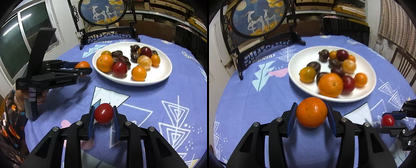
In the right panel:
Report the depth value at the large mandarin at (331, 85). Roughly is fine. Its depth is about 13 centimetres.
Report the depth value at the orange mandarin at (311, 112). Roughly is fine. Its depth is about 9 centimetres.
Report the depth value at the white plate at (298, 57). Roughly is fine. Its depth is about 25 centimetres.
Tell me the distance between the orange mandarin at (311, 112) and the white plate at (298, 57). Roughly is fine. I'd say 20 centimetres.
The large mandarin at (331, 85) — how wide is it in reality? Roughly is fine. It's about 5 centimetres across.
